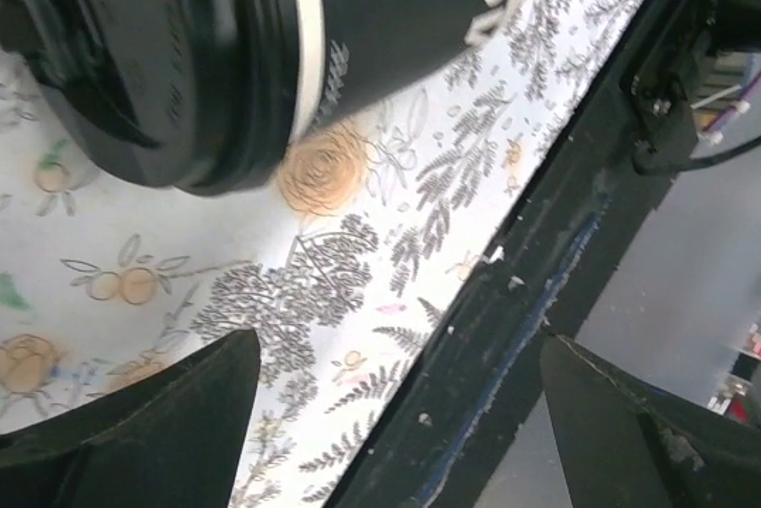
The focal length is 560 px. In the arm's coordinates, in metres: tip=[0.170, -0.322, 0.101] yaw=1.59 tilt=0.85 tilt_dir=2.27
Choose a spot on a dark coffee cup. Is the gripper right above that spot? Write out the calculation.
Dark coffee cup: pixel (187, 54)
Going straight down, the gripper lands at: (257, 264)
Error right in the image ≈ -0.047 m
Error up in the image ≈ 0.073 m
Image right, in the arm's axes = (cos(yaw), sin(yaw)) = (cos(1.59), sin(1.59)) = (-0.019, 1.000)
Image up, in the arm's axes = (-sin(yaw), cos(yaw)) = (-1.000, -0.019)
Move = error right * image right + error up * image up = -0.047 * (-0.019, 1.000) + 0.073 * (-1.000, -0.019) = (-0.072, -0.048) m
Goal = tip + move = (0.170, -0.322) + (-0.072, -0.048) = (0.098, -0.370) m
Length of the move = sqrt((-0.072)^2 + (-0.048)^2) = 0.087 m
Lined up (within 0.02 m)? 0.087 >= 0.02, so no
